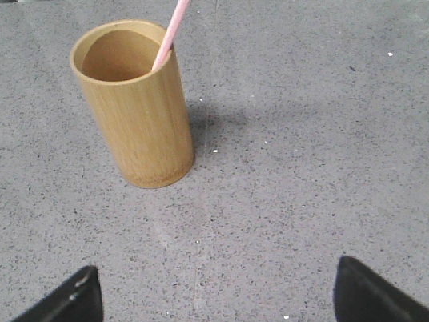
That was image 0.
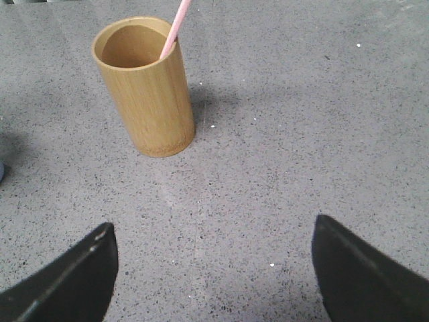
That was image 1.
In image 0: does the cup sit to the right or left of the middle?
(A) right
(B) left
(B) left
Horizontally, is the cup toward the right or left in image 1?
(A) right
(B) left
(B) left
